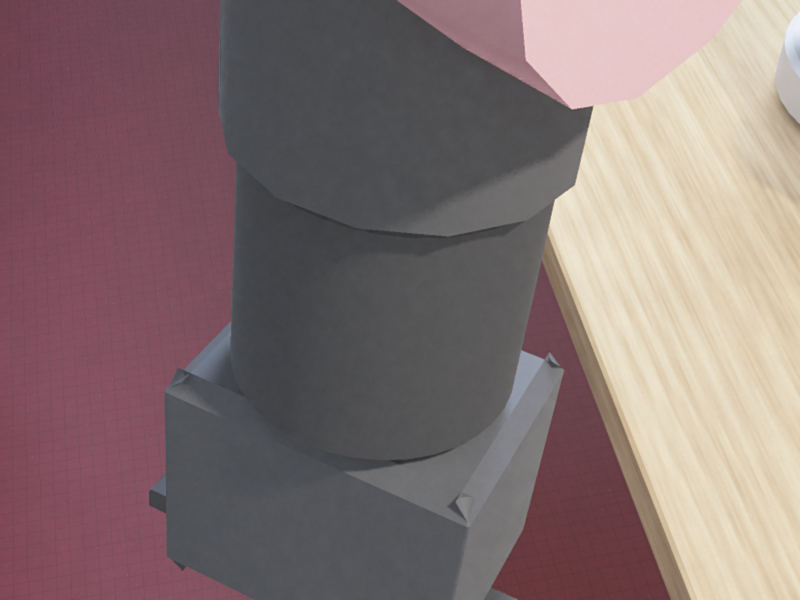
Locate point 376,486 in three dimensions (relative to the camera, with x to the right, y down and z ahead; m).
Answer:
(-0.004, 0.035, 0.239)

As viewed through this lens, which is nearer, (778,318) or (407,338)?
(407,338)

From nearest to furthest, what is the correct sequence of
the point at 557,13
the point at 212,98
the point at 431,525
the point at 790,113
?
the point at 557,13
the point at 431,525
the point at 790,113
the point at 212,98

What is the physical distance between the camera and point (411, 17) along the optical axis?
17.5 cm

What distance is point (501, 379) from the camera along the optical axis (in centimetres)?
23.8

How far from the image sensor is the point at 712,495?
0.610 metres

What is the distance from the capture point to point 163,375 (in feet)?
5.960

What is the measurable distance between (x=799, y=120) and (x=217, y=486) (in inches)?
23.92

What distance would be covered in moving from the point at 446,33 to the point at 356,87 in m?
0.016

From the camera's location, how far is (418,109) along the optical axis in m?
0.185

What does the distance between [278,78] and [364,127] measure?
0.60 inches

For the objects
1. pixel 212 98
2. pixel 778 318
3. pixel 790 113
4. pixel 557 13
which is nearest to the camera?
pixel 557 13

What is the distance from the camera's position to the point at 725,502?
1.993 ft

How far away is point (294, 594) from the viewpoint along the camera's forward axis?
271 mm

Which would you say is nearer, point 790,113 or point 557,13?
point 557,13

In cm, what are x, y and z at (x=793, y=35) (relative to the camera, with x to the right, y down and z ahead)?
(24.2, -16.2, 78.9)

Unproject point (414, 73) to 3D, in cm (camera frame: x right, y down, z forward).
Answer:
(0.2, -3.2, 18.1)

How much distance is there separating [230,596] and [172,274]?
0.556 meters

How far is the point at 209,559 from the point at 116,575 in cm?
139.6

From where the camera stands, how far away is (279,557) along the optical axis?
0.872 feet

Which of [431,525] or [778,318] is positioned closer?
[431,525]

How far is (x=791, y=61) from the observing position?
77.7cm

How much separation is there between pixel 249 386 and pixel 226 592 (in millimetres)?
1408
